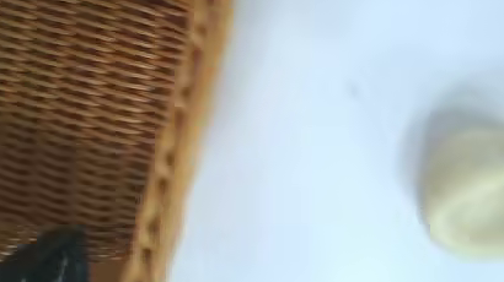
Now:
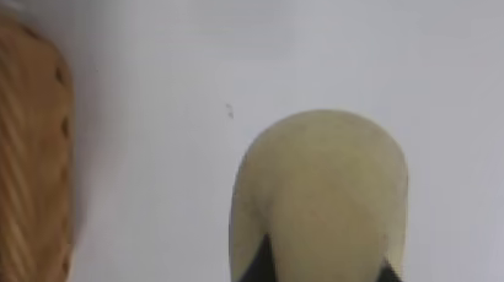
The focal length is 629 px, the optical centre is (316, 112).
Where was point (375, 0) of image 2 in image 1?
out of view
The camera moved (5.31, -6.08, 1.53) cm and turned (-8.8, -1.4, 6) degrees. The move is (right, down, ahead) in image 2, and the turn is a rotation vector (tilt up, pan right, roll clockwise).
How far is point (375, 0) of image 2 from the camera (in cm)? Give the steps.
Same point in image 1: out of view, so can't triangulate
Depth by eye ~ 24.8 cm
